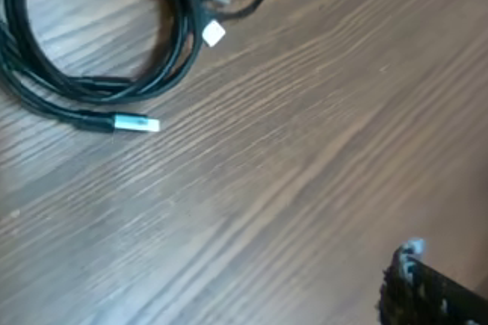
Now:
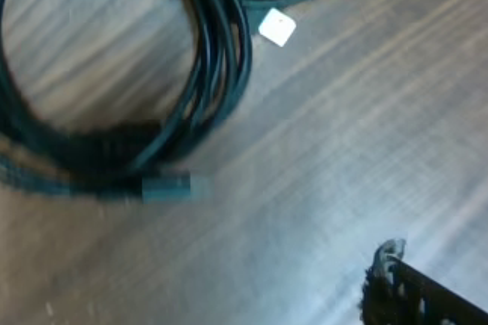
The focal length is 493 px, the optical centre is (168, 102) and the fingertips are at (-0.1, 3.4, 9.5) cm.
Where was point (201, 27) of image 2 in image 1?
[172, 18]
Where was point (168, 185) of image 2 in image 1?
[135, 120]
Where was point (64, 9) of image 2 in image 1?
out of view
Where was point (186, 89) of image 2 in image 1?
[155, 57]
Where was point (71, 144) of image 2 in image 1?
[68, 80]
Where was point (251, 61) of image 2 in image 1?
[197, 49]
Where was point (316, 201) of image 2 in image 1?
[217, 156]
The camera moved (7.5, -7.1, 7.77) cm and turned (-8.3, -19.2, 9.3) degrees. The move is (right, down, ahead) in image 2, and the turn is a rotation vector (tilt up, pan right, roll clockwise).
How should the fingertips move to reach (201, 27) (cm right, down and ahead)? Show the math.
Same point in image 1: (172, 18)
Lens distortion: small
Without the rotation = (172, 18) rotated by (8.3, 19.2, -9.3) degrees = (325, -79)
Parallax in x = 325 − 201 = 124 px
Pixels from centre = 325 − 168 = 157 px
Depth = (focal length × move right − pixels from centre × move ahead) / parallax = (493 × 7.5 − 157 × 7.77) / 124 = (3697.5 − 1219.89) / 124 = 2477.61 / 124 = 20.0 cm
Right of the camera = (x − centre x) × depth / focal length = (201 − 168) × 20.0 / 493 = 1.3 cm
Down from the camera = (y − centre y) × depth / focal length = (27 − 102) × 20.0 / 493 = -3.0 cm
Offset = (right, down, depth) − fingertips = (1.3, -3.0, 20.0) − (-0.1, 3.4, 9.5) = (1.4, -6.4, 10.5) cm
Between the fingers? no
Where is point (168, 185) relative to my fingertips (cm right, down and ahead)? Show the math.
Same point in image 1: (135, 120)
Lens distortion: small
Without the rotation = (135, 120) rotated by (8.3, 19.2, -9.3) degrees = (301, 39)
Parallax in y = 39 − 185 = -146 px
Pixels from centre = 39 − 102 = -63 px
Depth = (focal length × move down − pixels from centre × move ahead) / parallax = (493 × (-7.1) − (-63) × 7.77) / (-146) = (-3500.3 − (-489.51)) / (-146) = -3010.79 / (-146) = 20.6 cm
Right of the camera = (x − centre x) × depth / focal length = (168 − 168) × 20.6 / 493 = 0.0 cm
Down from the camera = (y − centre y) × depth / focal length = (185 − 102) × 20.6 / 493 = 3.5 cm
Offset = (right, down, depth) − fingertips = (0.0, 3.5, 20.6) − (-0.1, 3.4, 9.5) = (0.1, 0.1, 11.1) cm
Between the fingers? no
